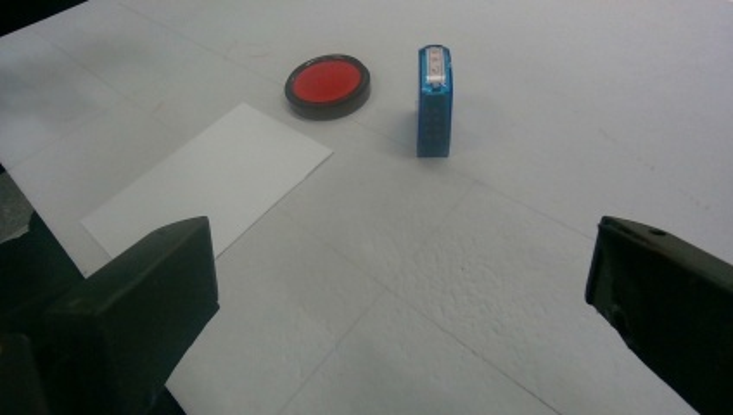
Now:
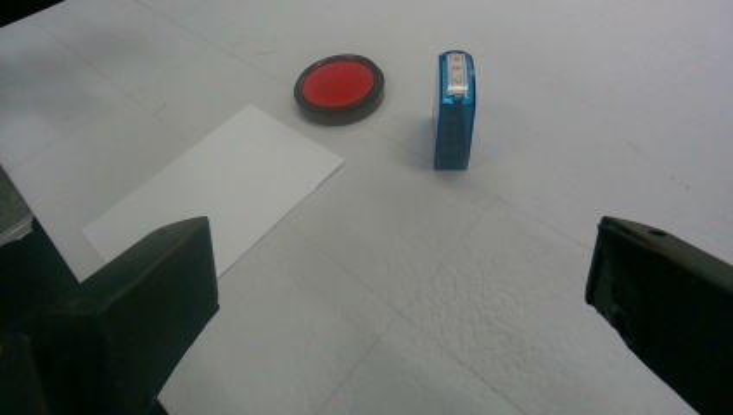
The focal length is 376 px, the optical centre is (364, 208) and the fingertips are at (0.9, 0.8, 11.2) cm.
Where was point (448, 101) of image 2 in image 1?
[426, 89]
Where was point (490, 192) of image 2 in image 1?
[470, 176]
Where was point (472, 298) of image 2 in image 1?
[454, 271]
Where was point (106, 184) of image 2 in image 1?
[104, 178]
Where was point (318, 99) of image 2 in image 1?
[308, 95]
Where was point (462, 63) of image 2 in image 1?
[439, 55]
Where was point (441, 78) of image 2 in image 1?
[421, 69]
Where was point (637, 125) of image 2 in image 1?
[607, 114]
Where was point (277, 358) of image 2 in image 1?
[269, 332]
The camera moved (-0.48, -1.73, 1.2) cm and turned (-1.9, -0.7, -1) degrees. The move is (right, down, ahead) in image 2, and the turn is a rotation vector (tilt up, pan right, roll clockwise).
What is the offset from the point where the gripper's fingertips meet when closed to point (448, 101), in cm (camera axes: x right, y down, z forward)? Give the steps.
Same point in image 1: (426, 89)
Lens distortion: small
With the camera's turn undone = (426, 89) rotated by (1.9, 0.7, 1) degrees = (434, 76)
Disparity in y = 76 - 101 = -25 px
Pixels from centre = 76 - 208 = -132 px
Depth = (focal length * move down - pixels from centre * move ahead) / disparity = (376 * (-1.73) - (-132) * 1.2) / (-25) = (-650.48 - (-158.4)) / (-25) = -492.08 / (-25) = 19.7 cm
Right of the camera = (x - centre x) * depth / focal length = (448 - 364) * 19.7 / 376 = 4.4 cm
Down from the camera = (y - centre y) * depth / focal length = (101 - 208) * 19.7 / 376 = -5.6 cm
From the fingertips = (right, down, depth) - fingertips = (4.4, -5.6, 19.7) - (0.9, 0.8, 11.2) = (3.5, -6.4, 8.5) cm
Between the fingers? no
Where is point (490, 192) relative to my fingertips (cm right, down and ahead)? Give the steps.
Same point in image 1: (470, 176)
Lens distortion: small
With the camera's turn undone = (470, 176) rotated by (1.9, 0.7, 1) degrees = (476, 165)
Disparity in y = 165 - 192 = -27 px
Pixels from centre = 165 - 208 = -43 px
Depth = (focal length * move down - pixels from centre * move ahead) / disparity = (376 * (-1.73) - (-43) * 1.2) / (-27) = (-650.48 - (-51.6)) / (-27) = -598.88 / (-27) = 22.2 cm
Right of the camera = (x - centre x) * depth / focal length = (490 - 364) * 22.2 / 376 = 7.4 cm
Down from the camera = (y - centre y) * depth / focal length = (192 - 208) * 22.2 / 376 = -0.9 cm
From the fingertips = (right, down, depth) - fingertips = (7.4, -0.9, 22.2) - (0.9, 0.8, 11.2) = (6.5, -1.7, 11.0) cm
Between the fingers? no
